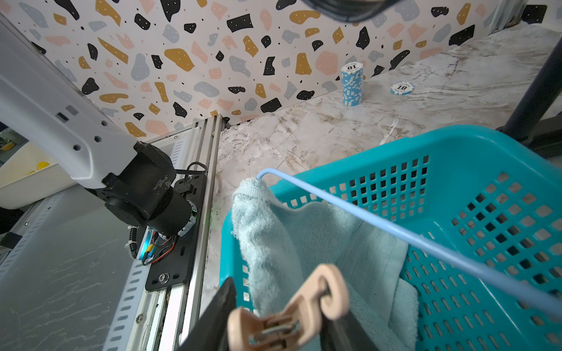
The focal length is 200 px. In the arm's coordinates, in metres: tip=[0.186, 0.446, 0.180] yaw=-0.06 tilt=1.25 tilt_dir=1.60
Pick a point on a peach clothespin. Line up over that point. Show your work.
Peach clothespin: at (304, 304)
Going straight down, the gripper lands at: (317, 336)
Gap right in the image ≈ 0.016 m, ignoring height (the point only appears left of the landing spot because of the viewpoint)
Gap up in the image ≈ -0.013 m, ignoring height (the point only appears above the landing spot because of the viewpoint)
Image right, in the arm's axes = (cos(yaw), sin(yaw)) = (cos(-0.06), sin(-0.06)) = (0.998, -0.060)
Image up, in the arm's axes = (-sin(yaw), cos(yaw)) = (0.060, 0.998)
Move = gap right · image right + gap up · image up = 0.016 · (0.998, -0.060) + (-0.013) · (0.060, 0.998) = (0.015, -0.014) m
New position = tip + move = (0.186, 0.446) + (0.015, -0.014) = (0.201, 0.432) m
Distance to move = √(0.015² + (-0.014)²) = 0.021 m
Lined up before moving (within 0.02 m)? 0.021 ≥ 0.02, so no
